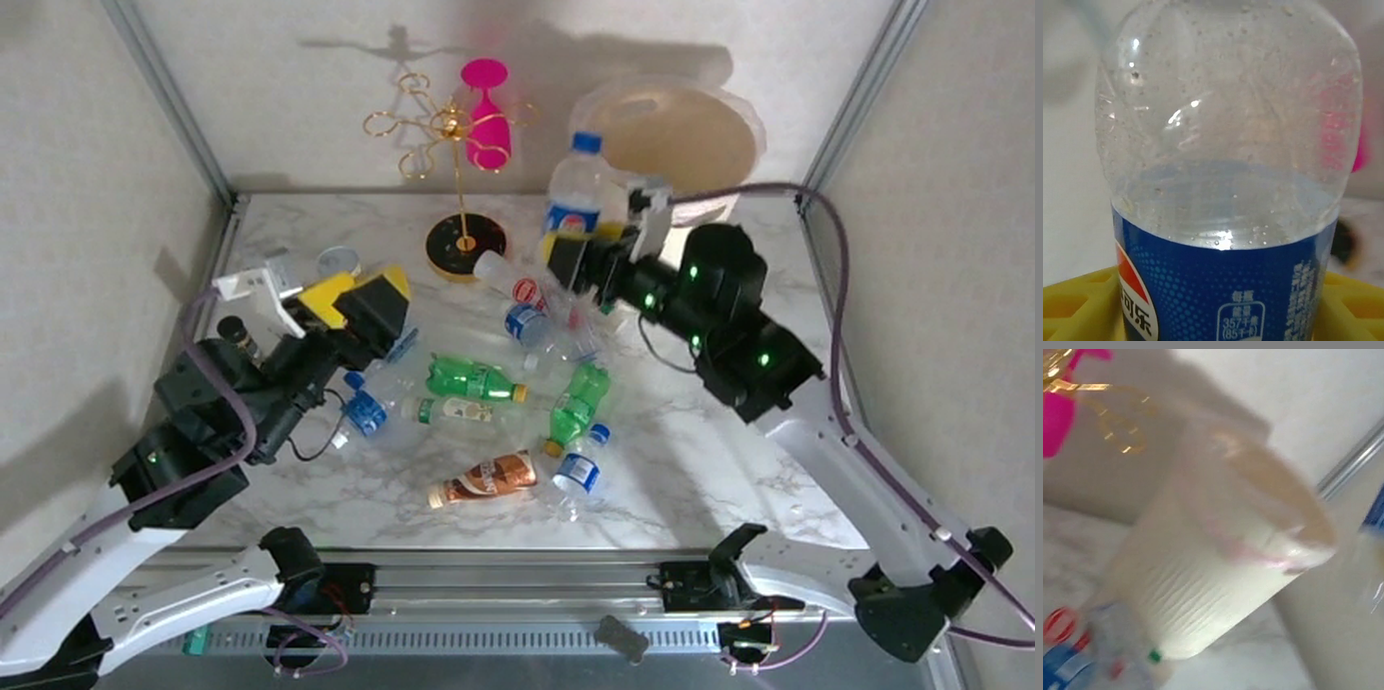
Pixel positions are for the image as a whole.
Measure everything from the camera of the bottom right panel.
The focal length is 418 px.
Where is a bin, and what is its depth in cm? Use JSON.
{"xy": [1203, 556], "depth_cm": 53.2}
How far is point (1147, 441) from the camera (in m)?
0.74
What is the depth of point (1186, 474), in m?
0.53
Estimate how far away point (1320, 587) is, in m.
0.95
